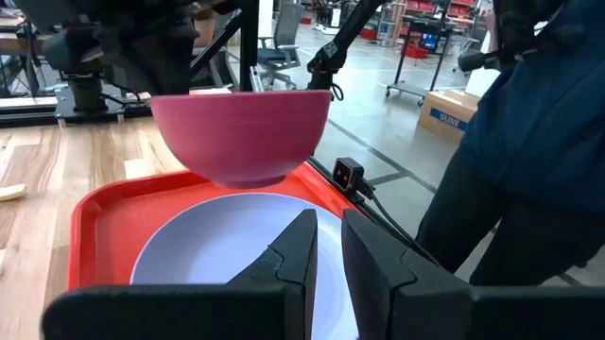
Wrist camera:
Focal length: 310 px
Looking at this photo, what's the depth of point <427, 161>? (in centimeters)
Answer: Somewhere near 252.7 cm.
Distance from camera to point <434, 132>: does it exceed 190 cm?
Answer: yes
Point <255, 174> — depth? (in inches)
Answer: Roughly 9.1 in from the viewpoint.
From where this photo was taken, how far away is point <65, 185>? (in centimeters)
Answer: Approximately 46.8 cm.
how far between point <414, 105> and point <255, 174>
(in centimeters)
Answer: They're about 396.5 cm apart.
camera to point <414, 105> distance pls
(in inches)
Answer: It's roughly 151.0 in from the lens.
